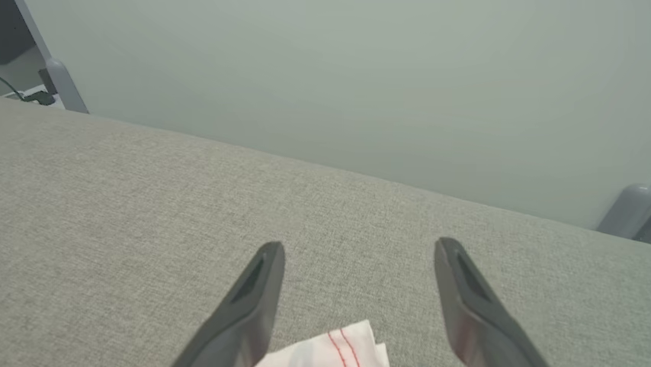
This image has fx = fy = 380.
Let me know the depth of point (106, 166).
26.2 centimetres
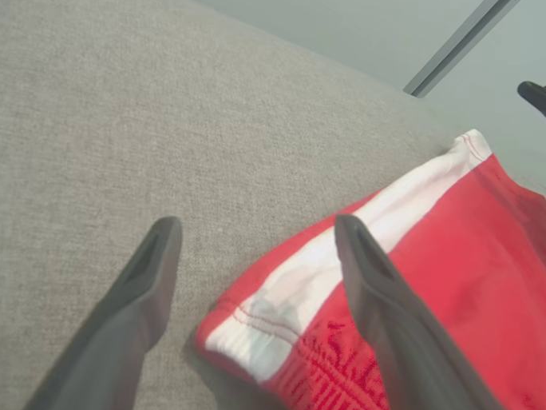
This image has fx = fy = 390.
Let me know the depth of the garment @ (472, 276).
21.5 centimetres
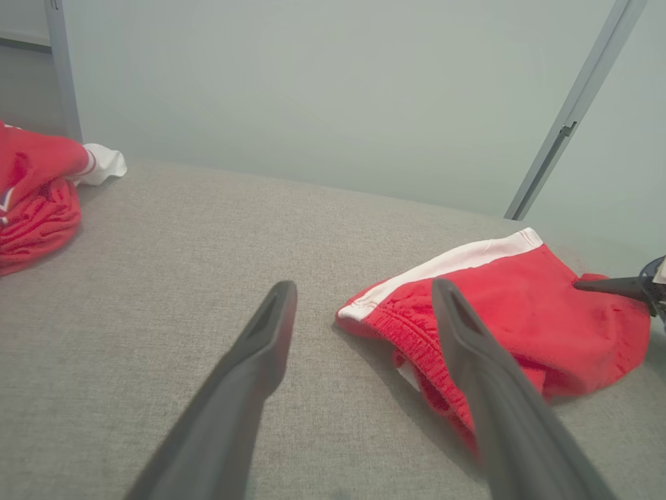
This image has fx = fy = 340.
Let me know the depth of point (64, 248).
25.6 centimetres
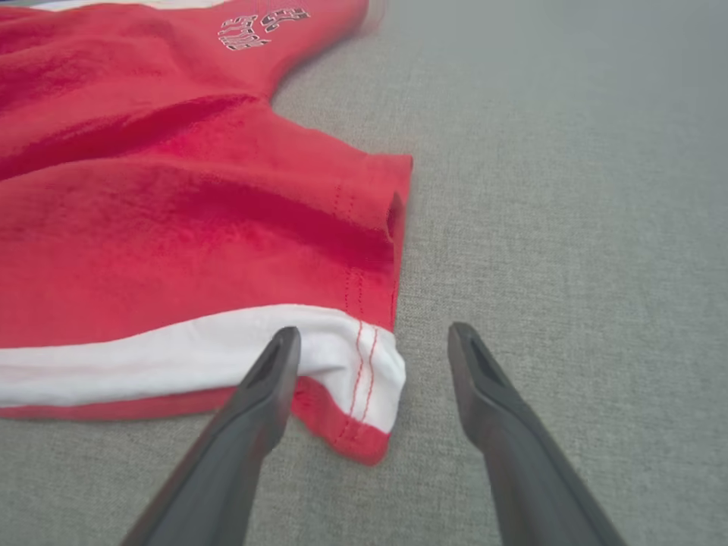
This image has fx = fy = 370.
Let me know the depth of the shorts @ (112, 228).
15.0 centimetres
